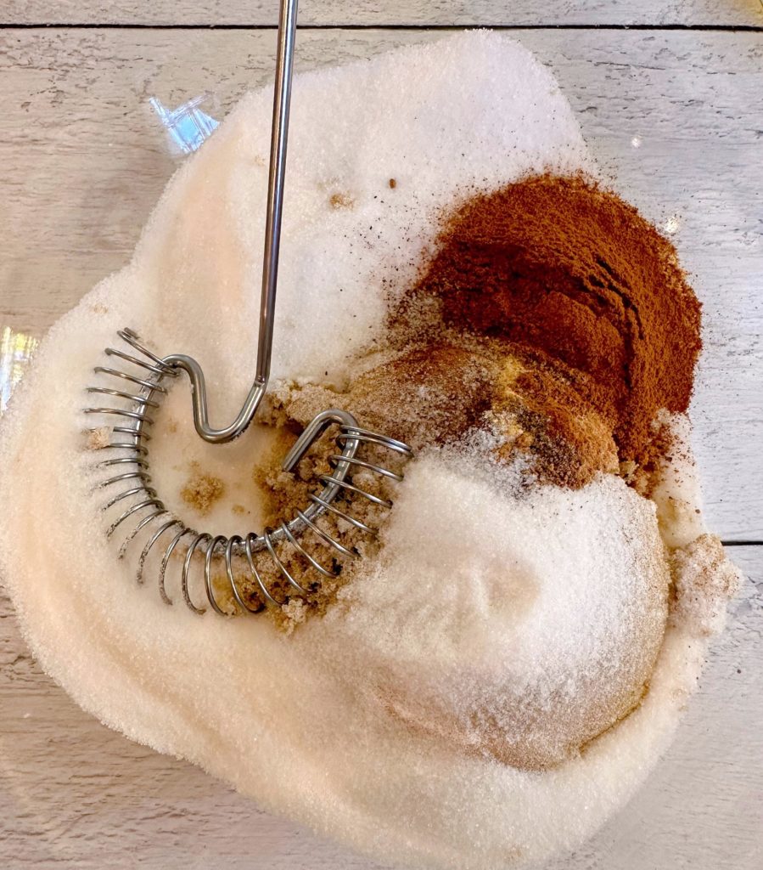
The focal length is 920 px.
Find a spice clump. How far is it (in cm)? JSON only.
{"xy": [576, 296], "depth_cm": 19.7}
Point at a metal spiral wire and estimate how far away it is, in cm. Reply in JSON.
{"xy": [219, 548], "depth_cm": 18.6}
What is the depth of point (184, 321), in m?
0.203
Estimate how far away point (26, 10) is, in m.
0.214
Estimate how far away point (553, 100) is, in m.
0.215
